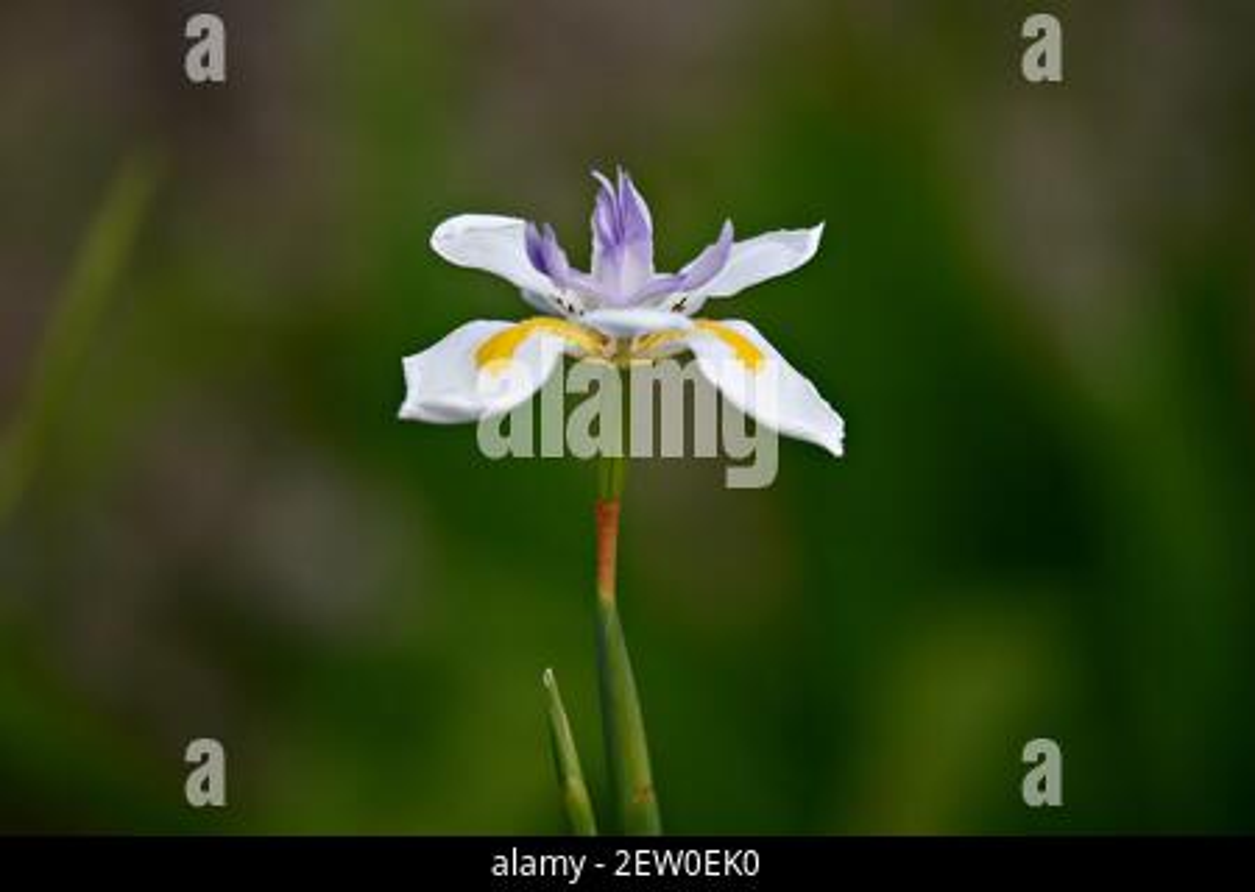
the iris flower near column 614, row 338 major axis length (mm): 112
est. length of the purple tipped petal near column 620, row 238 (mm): 23
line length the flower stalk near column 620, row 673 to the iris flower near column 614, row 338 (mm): 58
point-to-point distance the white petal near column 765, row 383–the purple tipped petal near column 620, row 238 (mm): 42
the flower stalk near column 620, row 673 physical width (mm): 6
